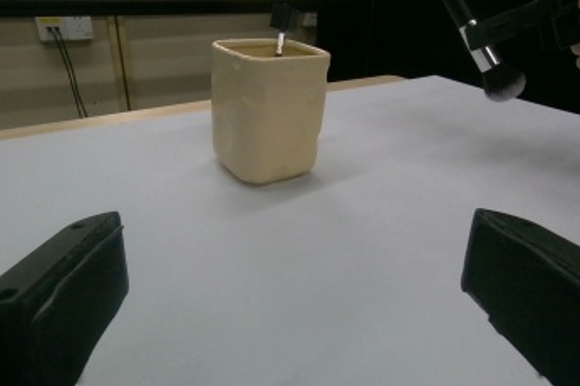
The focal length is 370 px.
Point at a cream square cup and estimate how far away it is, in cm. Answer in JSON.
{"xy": [269, 88], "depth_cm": 27.1}
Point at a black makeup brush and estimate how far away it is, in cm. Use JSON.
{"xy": [503, 79], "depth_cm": 34.6}
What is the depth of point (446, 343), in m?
0.194
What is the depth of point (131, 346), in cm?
18.4
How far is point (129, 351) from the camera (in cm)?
18.2
